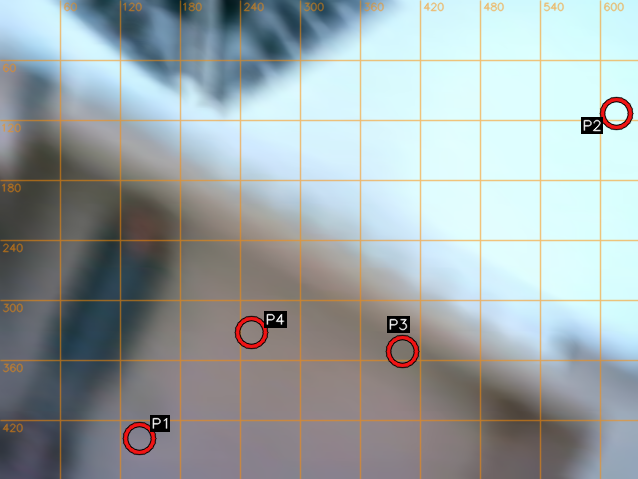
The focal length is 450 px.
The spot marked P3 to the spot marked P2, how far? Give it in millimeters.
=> 211
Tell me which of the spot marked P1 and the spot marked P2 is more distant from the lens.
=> spot marked P2
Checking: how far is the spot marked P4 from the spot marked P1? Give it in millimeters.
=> 85
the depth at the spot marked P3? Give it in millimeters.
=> 272
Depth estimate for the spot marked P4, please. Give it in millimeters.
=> 274
